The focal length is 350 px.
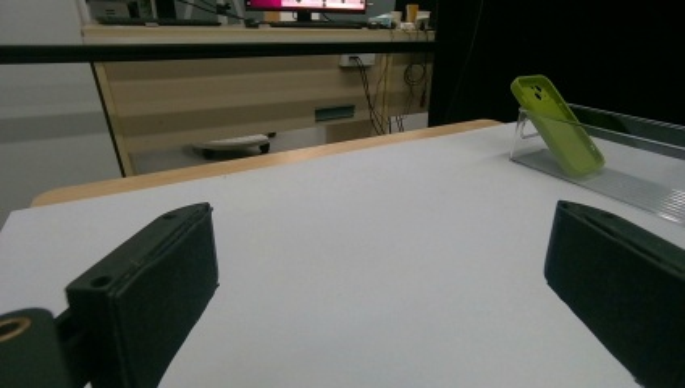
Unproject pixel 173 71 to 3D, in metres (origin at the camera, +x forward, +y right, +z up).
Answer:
(1.240, -0.603, 0.435)

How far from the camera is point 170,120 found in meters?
1.31

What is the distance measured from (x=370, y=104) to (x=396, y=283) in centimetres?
155.1

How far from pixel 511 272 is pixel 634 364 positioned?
215mm

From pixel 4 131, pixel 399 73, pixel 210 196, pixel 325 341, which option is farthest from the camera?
pixel 399 73

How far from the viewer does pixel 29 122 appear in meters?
1.08

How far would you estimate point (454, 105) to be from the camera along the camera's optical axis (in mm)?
1508

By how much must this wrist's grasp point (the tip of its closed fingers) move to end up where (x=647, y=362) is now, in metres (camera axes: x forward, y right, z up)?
(-0.045, 0.050, -0.026)

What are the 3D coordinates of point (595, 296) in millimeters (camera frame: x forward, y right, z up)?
(80, 58, -23)

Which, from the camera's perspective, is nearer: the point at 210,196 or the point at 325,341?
the point at 325,341

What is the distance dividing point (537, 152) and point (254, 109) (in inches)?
47.65

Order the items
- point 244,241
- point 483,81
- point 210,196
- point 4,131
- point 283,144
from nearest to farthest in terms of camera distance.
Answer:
point 244,241, point 210,196, point 4,131, point 483,81, point 283,144

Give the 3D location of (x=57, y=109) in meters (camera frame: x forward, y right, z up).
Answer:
(1.101, -0.906, 0.269)

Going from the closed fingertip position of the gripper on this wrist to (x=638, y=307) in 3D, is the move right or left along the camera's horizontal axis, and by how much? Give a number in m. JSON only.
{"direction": "right", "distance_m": 0.049}

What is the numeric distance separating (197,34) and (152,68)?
0.20m

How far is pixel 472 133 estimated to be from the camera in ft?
1.98

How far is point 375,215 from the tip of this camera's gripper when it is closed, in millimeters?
233

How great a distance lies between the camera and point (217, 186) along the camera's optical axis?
39.3 centimetres

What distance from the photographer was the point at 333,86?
1588 mm

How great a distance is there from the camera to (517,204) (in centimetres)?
37.3

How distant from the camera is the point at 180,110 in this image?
4.295 ft

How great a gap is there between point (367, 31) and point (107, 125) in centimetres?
105.9

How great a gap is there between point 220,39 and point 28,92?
0.60 m

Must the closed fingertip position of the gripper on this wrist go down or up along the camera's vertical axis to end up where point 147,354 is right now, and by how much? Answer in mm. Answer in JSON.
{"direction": "down", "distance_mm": 22}

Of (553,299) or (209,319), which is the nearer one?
(209,319)

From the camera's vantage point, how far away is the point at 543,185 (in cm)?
42.0

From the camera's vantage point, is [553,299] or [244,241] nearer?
[553,299]
